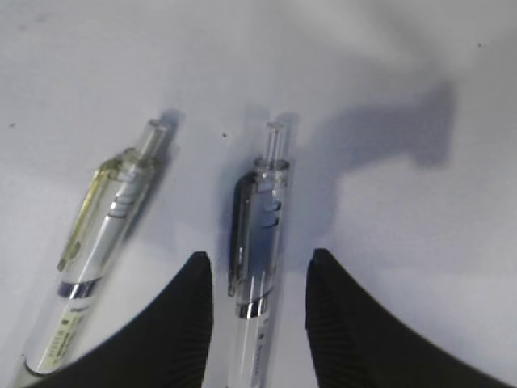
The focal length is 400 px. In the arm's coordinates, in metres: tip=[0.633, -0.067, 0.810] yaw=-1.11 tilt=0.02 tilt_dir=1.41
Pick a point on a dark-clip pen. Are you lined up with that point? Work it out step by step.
Dark-clip pen: at (257, 251)
Where the gripper would land: (256, 257)
Offset right in the picture ≈ 0.000 m
Offset up in the picture ≈ 0.002 m
Picture right, in the arm's axes = (cos(yaw), sin(yaw)) = (cos(-1.11), sin(-1.11)) = (0.445, -0.896)
Picture up, in the arm's axes = (-sin(yaw), cos(yaw)) = (0.896, 0.445)
Move = offset right × picture right + offset up × picture up = 0.000 × (0.445, -0.896) + 0.002 × (0.896, 0.445) = (0.002, 0.001) m
Goal = tip + move = (0.633, -0.067) + (0.002, 0.001) = (0.635, -0.066) m
Length of the move = √(0.002² + 0.001²) = 0.002 m
Lined up (within 0.02 m)? 0.002 < 0.02, so yes
